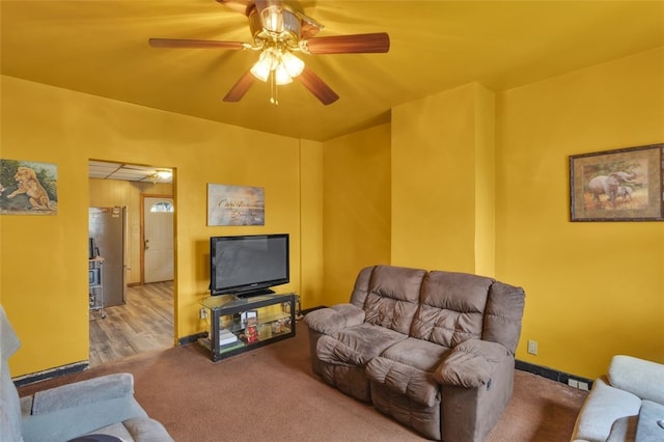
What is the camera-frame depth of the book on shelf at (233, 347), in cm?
338.9
